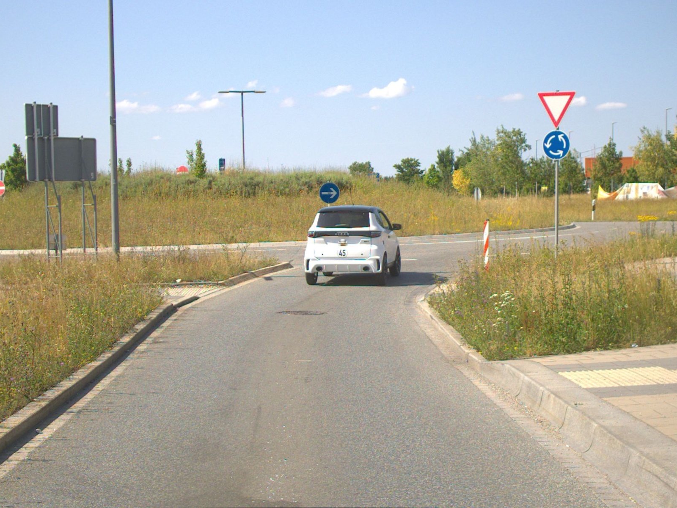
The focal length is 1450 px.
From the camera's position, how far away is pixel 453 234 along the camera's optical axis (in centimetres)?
4113

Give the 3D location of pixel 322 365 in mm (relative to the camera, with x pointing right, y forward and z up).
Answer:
(-167, 15248, -1160)

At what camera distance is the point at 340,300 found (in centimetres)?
2394

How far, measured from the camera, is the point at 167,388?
521 inches

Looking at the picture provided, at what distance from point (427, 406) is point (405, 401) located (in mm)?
383

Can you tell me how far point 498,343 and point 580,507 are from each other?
286 inches

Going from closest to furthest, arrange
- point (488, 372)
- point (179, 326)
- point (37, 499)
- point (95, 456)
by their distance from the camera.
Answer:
1. point (37, 499)
2. point (95, 456)
3. point (488, 372)
4. point (179, 326)

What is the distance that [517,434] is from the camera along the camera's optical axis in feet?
34.7

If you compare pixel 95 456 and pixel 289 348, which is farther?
pixel 289 348

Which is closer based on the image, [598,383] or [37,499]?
[37,499]

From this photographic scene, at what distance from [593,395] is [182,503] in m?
4.39

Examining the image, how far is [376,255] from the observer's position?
26.8 metres

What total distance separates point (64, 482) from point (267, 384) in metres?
5.20

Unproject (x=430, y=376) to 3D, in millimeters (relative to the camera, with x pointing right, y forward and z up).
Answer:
(898, 14111, -1188)

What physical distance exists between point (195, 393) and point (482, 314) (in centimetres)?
537

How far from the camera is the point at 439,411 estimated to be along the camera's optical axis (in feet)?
38.3

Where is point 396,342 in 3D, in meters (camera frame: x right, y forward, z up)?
(0.71, 17.74, -1.07)

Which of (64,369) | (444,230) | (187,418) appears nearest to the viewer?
(187,418)

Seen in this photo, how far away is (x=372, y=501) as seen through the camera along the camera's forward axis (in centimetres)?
798

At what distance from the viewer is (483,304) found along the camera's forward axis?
17.4 metres

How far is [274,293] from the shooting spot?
82.9 feet

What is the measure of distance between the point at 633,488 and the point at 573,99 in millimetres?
21461

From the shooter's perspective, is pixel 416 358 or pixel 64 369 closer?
pixel 64 369
